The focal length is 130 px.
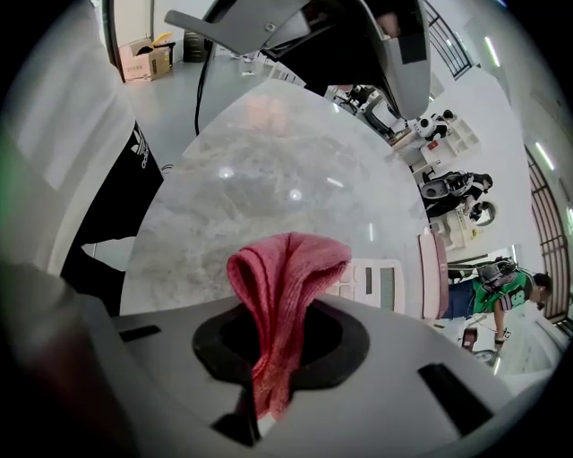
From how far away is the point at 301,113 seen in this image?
243 mm

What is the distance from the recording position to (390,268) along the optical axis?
137 millimetres

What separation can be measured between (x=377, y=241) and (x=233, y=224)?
0.728 feet

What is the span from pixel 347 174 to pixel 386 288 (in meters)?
0.19

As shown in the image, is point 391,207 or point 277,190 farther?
point 391,207

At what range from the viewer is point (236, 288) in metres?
0.07

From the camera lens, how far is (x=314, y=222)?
167 mm

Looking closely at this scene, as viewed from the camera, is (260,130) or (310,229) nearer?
(310,229)

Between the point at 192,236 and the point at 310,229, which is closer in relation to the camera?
the point at 192,236

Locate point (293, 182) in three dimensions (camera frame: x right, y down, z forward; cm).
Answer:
(1.0, -5.6, 17.4)

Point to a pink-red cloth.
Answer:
(278, 268)

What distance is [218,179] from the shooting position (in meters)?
0.14

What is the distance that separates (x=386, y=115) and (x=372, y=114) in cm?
34.9

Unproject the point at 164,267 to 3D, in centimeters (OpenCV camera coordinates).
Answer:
(-11.1, 3.9, 9.6)

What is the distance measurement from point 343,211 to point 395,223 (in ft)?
0.53

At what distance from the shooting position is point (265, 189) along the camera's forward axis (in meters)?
0.16

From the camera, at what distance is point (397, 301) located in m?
0.12

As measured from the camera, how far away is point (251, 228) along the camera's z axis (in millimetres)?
136
